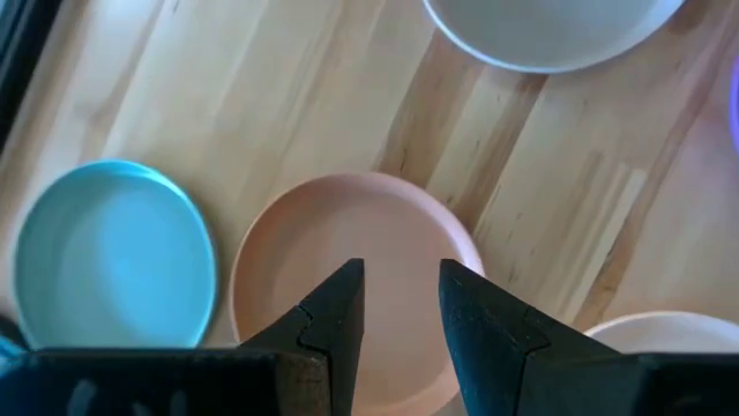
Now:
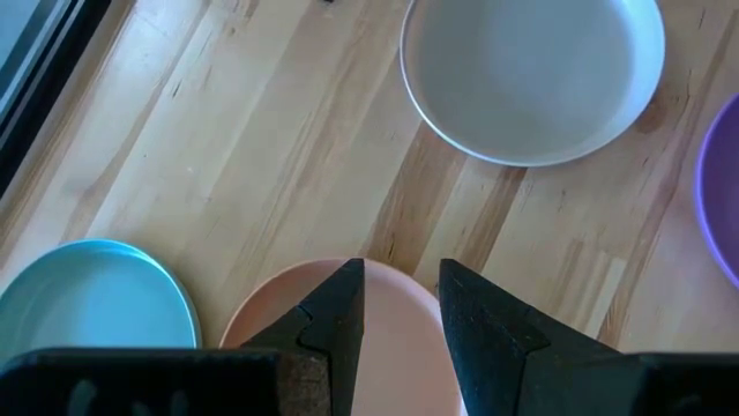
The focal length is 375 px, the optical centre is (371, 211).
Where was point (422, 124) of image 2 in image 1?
[436, 32]
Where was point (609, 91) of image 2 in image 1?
out of view
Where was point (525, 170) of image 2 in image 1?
[546, 77]
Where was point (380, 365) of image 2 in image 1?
[392, 278]
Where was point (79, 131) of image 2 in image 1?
[81, 52]
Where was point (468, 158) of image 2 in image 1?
[484, 68]
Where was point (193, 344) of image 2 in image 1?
[210, 260]
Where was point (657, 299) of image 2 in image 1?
[677, 211]
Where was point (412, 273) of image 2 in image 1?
[425, 186]
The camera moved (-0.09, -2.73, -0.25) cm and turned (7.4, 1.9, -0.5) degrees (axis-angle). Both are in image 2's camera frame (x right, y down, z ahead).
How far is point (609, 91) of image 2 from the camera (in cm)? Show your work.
Match in image 1: out of view, so can't triangulate
Depth ≈ 27.9 cm
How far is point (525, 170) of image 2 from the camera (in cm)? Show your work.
Match in image 1: (546, 77)
Lens distortion: small
Corrected for the turn = (546, 77) rotated by (-7.4, -1.9, 0.5) degrees = (526, 132)
Parallax in y = 132 - 170 = -38 px
Pixels from centre = 132 - 211 = -79 px
Depth = (focal length · move down - pixels from centre · move ahead) / parallax = (375 · (-2.73) - (-79) · (-0.25)) / (-38) = (-1023.75 - 19.75) / (-38) = -1043.5 / (-38) = 27.5 cm
